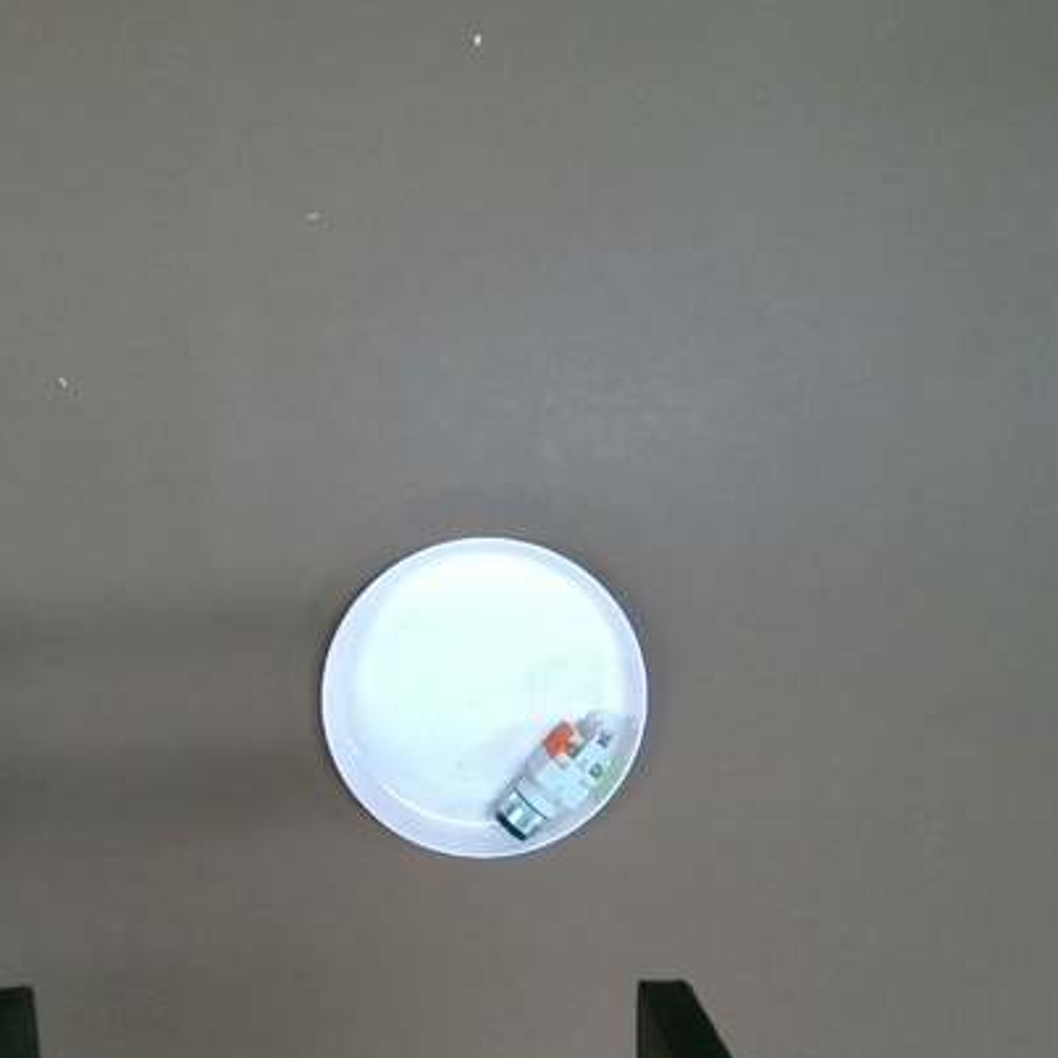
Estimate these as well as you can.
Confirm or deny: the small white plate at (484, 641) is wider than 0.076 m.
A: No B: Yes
B
